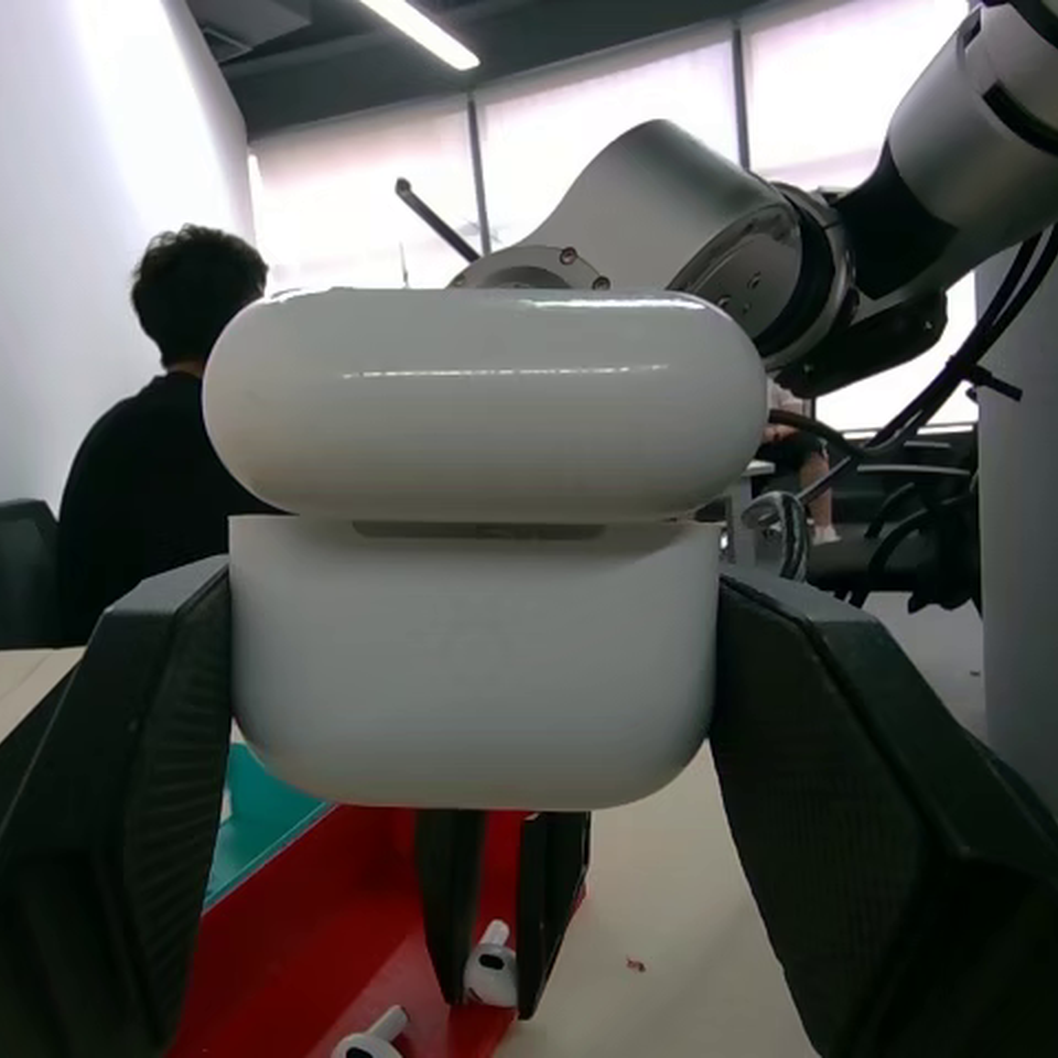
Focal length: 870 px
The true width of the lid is 22 millimetres.
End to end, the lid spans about 53 millimetres.
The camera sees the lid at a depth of 77 millimetres.
